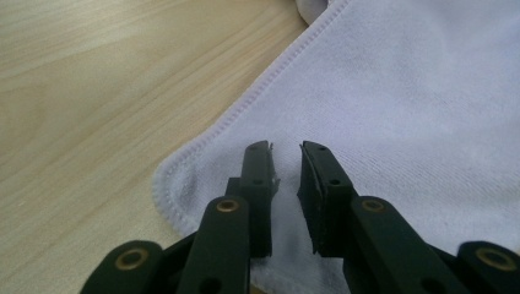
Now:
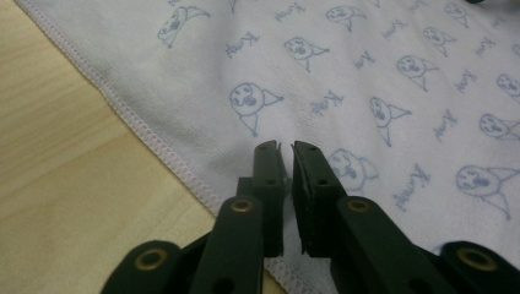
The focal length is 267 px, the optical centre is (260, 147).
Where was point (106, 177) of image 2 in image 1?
[89, 73]
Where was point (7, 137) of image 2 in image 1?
[13, 38]
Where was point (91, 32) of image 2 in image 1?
out of view
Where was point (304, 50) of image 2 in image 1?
out of view
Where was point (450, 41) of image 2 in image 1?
out of view
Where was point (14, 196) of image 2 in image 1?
[16, 79]
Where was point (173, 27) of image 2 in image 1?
out of view
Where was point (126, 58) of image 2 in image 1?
out of view
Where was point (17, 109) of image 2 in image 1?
[22, 19]
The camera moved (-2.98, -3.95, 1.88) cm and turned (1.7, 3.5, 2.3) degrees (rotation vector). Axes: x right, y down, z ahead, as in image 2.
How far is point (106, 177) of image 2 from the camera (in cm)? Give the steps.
Same point in image 1: (89, 73)
Lens distortion: small
Corrected for the turn = (89, 73) rotated by (-1.7, -3.5, -2.3) degrees = (64, 86)
Parallax in y = 86 - 177 = -91 px
Pixels from centre = 86 - 147 = -61 px
Depth = (focal length · move down - pixels from centre · move ahead) / parallax = (267 · (-3.95) - (-61) · 1.88) / (-91) = (-1054.65 - (-114.68)) / (-91) = -939.97 / (-91) = 10.3 cm
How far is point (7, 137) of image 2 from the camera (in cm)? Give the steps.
Same point in image 1: (13, 38)
Lens distortion: small
Corrected for the turn = (13, 38) rotated by (-1.7, -3.5, -2.3) degrees = (-20, 52)
Parallax in y = 52 - 137 = -85 px
Pixels from centre = 52 - 147 = -95 px
Depth = (focal length · move down - pixels from centre · move ahead) / parallax = (267 · (-3.95) - (-95) · 1.88) / (-85) = (-1054.65 - (-178.6)) / (-85) = -876.05 / (-85) = 10.3 cm
